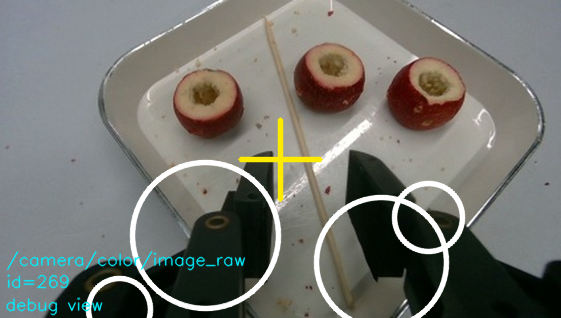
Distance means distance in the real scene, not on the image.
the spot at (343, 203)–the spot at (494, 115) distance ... 9 cm
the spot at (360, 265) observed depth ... 11 cm
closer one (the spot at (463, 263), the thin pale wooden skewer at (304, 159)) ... the spot at (463, 263)
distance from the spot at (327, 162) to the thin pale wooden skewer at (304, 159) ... 1 cm
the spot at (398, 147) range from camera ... 13 cm
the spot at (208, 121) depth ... 12 cm
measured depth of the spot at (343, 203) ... 12 cm
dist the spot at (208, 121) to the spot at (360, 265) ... 8 cm
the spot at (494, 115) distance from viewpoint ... 14 cm
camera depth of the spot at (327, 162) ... 13 cm
